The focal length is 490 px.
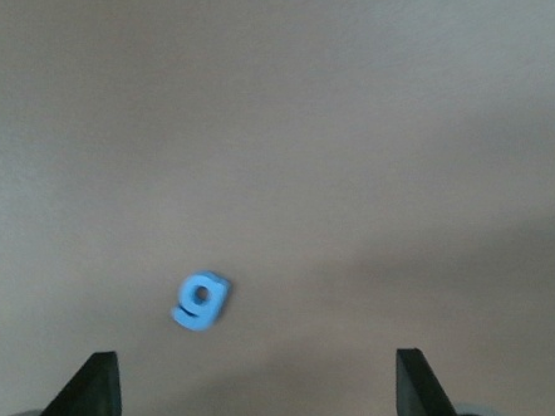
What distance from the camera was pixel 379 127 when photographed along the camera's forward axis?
26.2 cm

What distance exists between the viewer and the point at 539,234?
261 mm

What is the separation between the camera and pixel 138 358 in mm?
298

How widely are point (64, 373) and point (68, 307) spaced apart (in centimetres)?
4.3

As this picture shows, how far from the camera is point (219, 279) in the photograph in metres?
0.277

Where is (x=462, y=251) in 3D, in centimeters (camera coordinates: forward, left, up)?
(26.7, -10.2, -2.4)

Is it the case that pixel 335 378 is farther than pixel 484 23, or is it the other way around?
pixel 335 378

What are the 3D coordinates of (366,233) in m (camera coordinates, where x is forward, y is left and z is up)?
(0.271, -0.049, -0.014)

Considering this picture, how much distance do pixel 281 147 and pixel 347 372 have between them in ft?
0.442

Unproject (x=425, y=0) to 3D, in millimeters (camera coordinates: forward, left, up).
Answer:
(249, -78, 110)

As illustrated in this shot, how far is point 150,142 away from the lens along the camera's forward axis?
278 millimetres

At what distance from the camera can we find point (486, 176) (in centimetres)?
25.9

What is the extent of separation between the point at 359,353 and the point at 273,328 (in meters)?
0.052

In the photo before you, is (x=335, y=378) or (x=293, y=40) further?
(x=335, y=378)

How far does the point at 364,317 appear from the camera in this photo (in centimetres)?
27.8

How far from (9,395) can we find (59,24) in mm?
230

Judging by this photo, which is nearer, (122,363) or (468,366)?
(468,366)

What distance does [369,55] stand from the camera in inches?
10.11

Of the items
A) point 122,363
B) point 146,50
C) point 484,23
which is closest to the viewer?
point 484,23

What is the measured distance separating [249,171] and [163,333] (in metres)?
0.110

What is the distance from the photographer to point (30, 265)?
298 millimetres

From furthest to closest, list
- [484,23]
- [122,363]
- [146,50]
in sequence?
[122,363] → [146,50] → [484,23]

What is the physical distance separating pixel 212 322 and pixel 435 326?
0.127 metres
